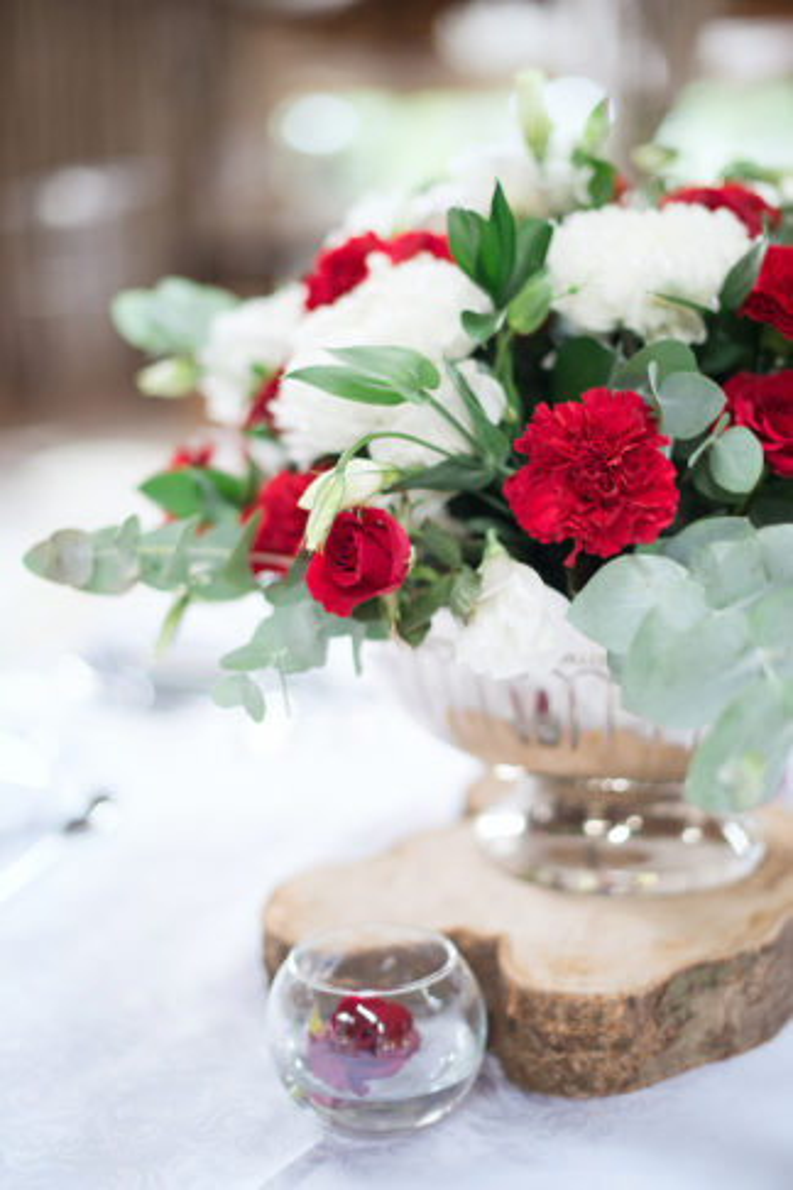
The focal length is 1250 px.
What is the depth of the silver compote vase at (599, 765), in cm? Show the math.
Edge pixels: (431, 634), (688, 891)
True span ≈ 20.4 cm
Span in the image = √((688 - 431)² + (891 - 634)²) = 363 px
Distance = focal length · true span / span in the image = 1250 · 20.4 / 363 = 70.2 cm
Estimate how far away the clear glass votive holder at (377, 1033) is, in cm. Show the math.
Edge pixels: (269, 1033), (488, 1033)
True span ≈ 9.7 cm
Span in the image = 488 - 269 = 219 px
Distance = focal length · true span / span in the image = 1250 · 9.7 / 219 = 55.4 cm
